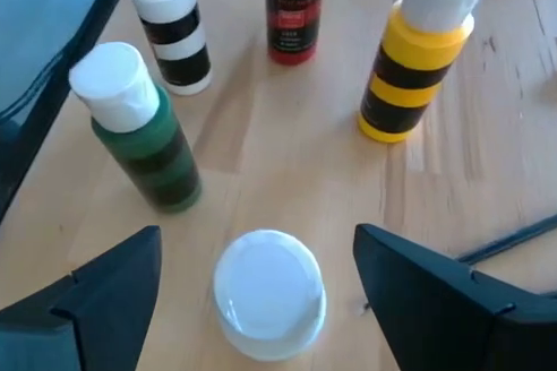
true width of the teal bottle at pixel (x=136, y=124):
3.0 cm
